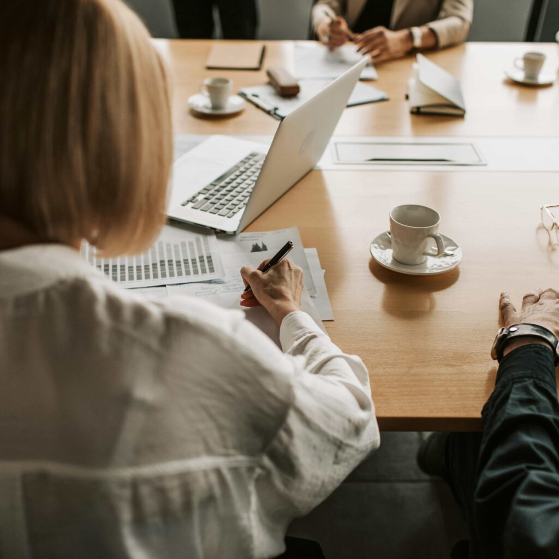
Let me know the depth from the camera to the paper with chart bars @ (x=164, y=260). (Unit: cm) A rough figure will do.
145
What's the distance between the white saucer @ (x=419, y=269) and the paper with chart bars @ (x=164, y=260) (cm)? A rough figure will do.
40
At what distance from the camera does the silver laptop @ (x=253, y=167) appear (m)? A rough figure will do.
1.71
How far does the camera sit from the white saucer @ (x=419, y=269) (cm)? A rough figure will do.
142
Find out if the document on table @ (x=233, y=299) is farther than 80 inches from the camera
no
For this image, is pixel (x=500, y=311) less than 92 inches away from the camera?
yes
